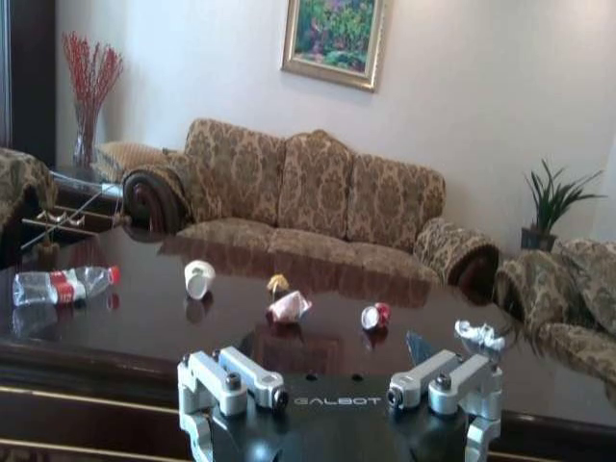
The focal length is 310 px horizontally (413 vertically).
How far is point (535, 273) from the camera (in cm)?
166.1
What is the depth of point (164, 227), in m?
1.83
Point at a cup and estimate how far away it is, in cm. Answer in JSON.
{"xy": [199, 273], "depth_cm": 89.3}
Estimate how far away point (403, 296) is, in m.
1.26
